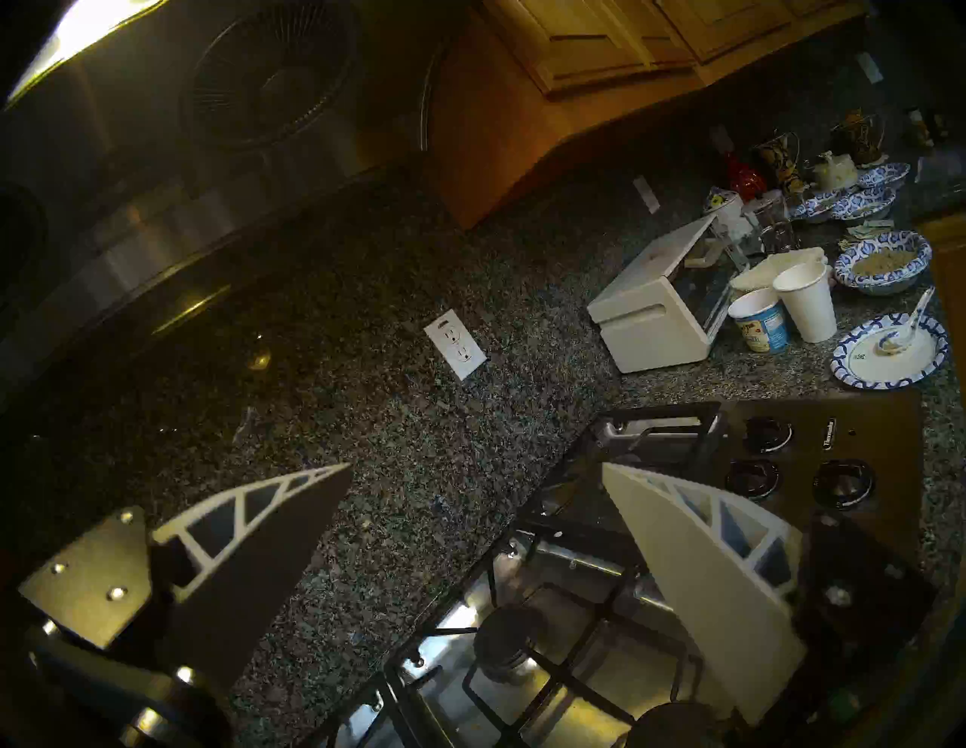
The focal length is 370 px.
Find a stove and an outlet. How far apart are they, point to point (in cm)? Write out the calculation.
Stove: pixel (574, 653), depth ≈ 33.8 cm
Outlet: pixel (454, 344), depth ≈ 64.9 cm
Offset across the image ≈ 36.3 cm
Depth offset = 64.9 - 33.8 = 31.1 cm
Straight-line distance = sqrt(offset across the image^2 + depth offset^2) = sqrt(36.3^2 + 31.1^2) = 47.8 cm
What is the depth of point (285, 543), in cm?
7.8
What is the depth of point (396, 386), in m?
0.587
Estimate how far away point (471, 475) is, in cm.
63.0
